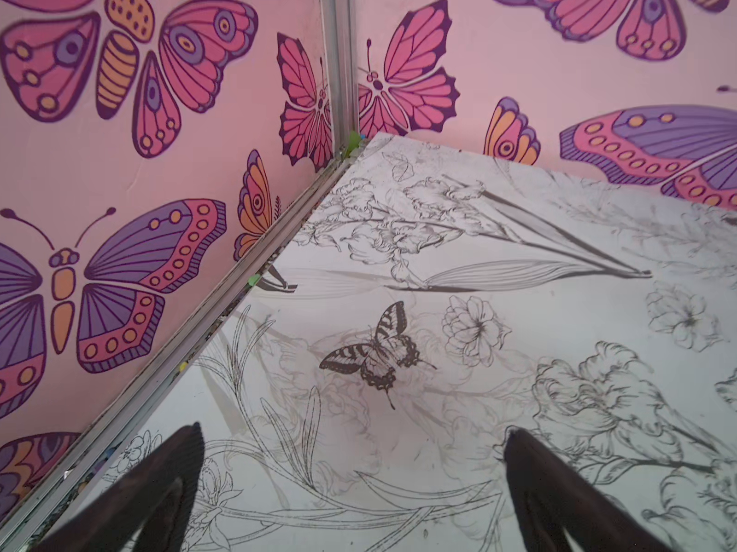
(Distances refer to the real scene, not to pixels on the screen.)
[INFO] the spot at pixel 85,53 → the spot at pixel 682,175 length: 57 centimetres
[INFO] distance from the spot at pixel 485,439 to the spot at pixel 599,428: 8 centimetres
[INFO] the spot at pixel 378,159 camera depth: 42 centimetres
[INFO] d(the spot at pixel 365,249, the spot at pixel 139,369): 25 centimetres
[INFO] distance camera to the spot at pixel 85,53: 19 centimetres
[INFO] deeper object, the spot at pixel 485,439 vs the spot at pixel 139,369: the spot at pixel 139,369
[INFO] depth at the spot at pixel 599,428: 23 centimetres
